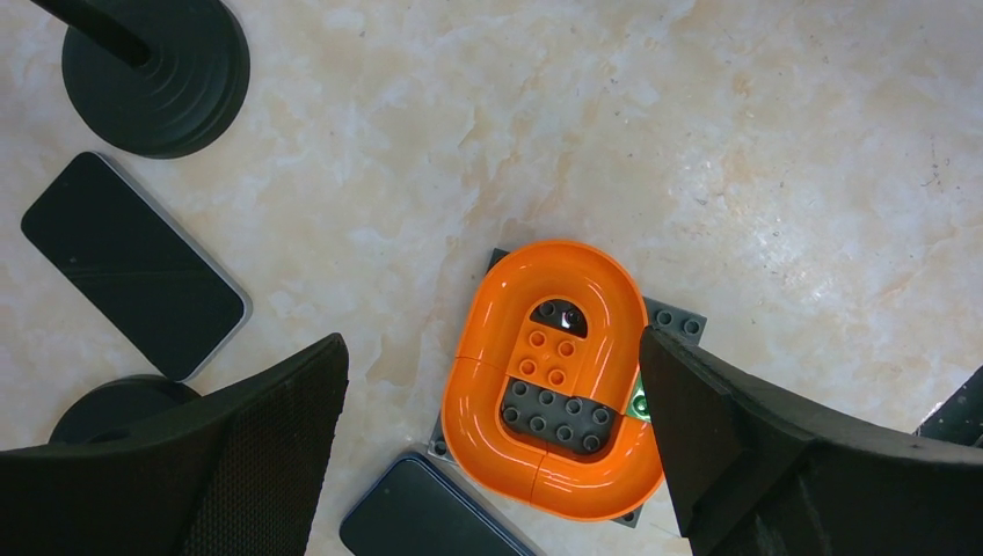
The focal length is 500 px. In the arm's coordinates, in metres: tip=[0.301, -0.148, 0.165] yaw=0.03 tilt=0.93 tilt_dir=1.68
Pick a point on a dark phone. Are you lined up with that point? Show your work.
Dark phone: pixel (414, 516)
Where the gripper would land if lowered straight down: (522, 326)
Error right in the image ≈ -0.064 m
Error up in the image ≈ -0.112 m
Image right, in the arm's axes = (cos(yaw), sin(yaw)) = (cos(0.03), sin(0.03)) = (1.000, 0.030)
Image up, in the arm's axes = (-sin(yaw), cos(yaw)) = (-0.030, 1.000)
Move = error right × image right + error up × image up = -0.064 × (1.000, 0.030) + (-0.112) × (-0.030, 1.000) = (-0.061, -0.114) m
New position = tip + move = (0.301, -0.148) + (-0.061, -0.114) = (0.240, -0.262) m
Length of the move = √((-0.061)² + (-0.114)²) = 0.129 m
Lined up (within 0.02 m)? 0.129 ≥ 0.02, so no
